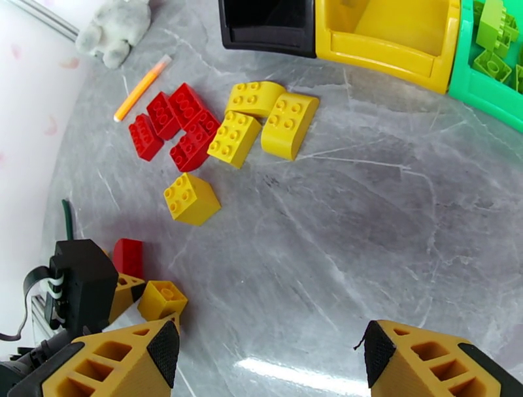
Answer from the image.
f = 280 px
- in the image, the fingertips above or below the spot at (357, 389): above
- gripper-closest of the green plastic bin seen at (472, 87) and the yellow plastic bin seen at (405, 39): the green plastic bin
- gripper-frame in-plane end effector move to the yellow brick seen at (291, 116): 2 cm to the right, then 4 cm up
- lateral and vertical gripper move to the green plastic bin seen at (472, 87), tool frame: 15 cm to the right, then 9 cm up
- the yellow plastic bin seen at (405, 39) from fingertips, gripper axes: 14 cm to the right, then 13 cm up, then 20 cm forward
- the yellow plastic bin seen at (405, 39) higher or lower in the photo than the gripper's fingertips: higher
